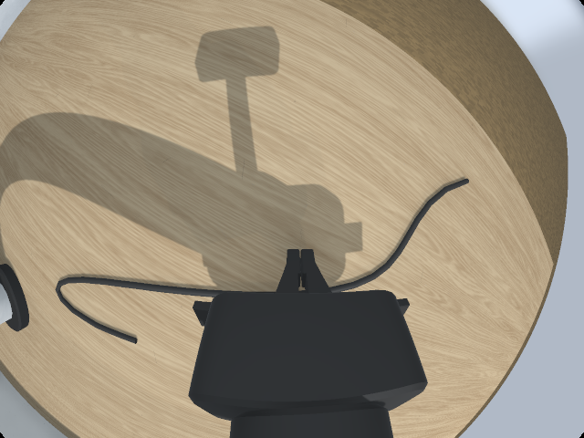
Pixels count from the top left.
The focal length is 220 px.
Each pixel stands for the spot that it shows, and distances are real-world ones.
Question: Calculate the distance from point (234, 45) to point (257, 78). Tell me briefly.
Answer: Close to 4 centimetres.

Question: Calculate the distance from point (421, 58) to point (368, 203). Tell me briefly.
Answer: It comes to 175 centimetres.

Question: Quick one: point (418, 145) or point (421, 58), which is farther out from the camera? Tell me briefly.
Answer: It would be point (421, 58).

